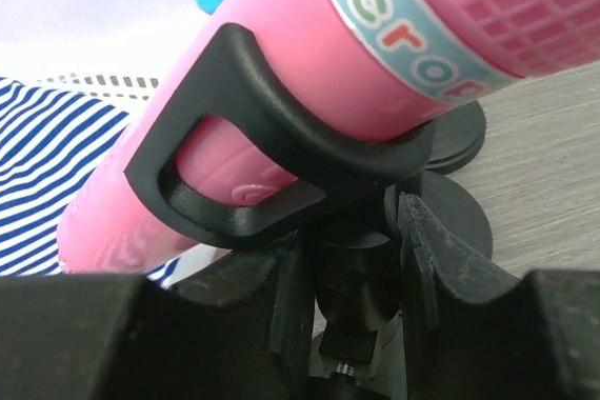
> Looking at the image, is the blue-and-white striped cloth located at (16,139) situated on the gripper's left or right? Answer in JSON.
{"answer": "left"}
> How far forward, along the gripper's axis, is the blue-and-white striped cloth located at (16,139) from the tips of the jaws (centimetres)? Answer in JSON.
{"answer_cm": 12}
